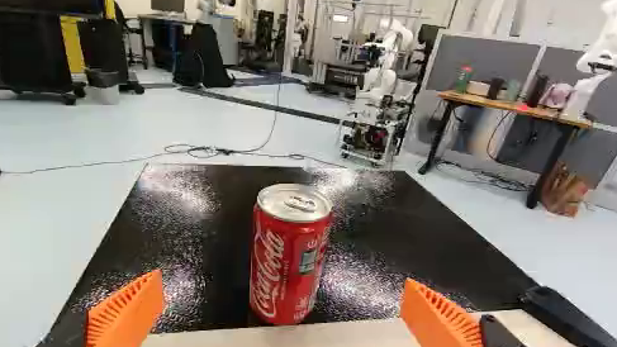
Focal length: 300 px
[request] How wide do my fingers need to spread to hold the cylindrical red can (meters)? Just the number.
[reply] 0.053
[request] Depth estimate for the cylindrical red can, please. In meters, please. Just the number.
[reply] 0.205
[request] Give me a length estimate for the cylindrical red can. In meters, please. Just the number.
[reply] 0.111
